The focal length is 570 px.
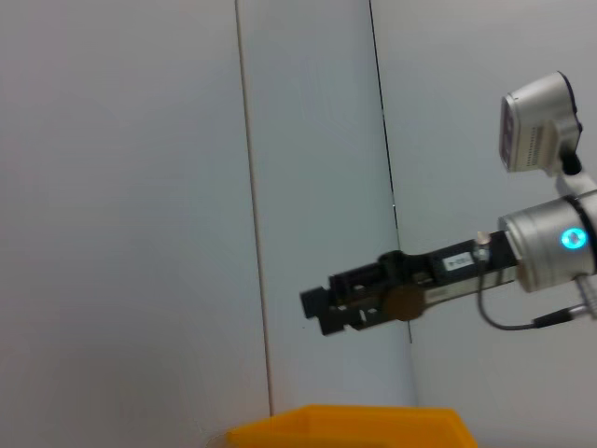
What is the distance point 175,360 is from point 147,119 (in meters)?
0.24

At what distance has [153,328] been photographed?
54.4cm

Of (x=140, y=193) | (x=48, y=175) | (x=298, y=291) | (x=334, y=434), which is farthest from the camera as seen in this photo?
(x=298, y=291)

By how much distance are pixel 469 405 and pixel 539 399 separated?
0.11 metres

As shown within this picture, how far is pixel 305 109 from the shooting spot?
2.687 ft

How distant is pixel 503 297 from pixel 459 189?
186mm

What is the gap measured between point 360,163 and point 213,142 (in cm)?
35.9

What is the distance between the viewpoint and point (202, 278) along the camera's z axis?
0.60 m

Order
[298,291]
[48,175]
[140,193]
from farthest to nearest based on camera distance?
[298,291], [140,193], [48,175]

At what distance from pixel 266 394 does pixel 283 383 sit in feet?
0.10

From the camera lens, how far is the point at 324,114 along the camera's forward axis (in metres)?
0.86

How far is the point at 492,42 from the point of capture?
919 millimetres

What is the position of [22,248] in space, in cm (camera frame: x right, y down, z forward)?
(-21.2, 1.8, 45.3)

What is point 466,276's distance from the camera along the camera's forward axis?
41.6 cm

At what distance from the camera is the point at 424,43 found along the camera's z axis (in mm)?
996

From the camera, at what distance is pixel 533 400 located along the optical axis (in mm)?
848

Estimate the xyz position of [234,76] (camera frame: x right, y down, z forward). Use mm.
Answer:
(-70, -182, 691)

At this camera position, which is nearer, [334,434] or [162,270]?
[162,270]

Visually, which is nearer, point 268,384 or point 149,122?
point 149,122

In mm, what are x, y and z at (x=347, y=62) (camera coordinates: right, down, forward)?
(93, -277, 961)

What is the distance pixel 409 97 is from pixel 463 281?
0.65 metres

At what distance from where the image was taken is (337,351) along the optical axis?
0.78 metres
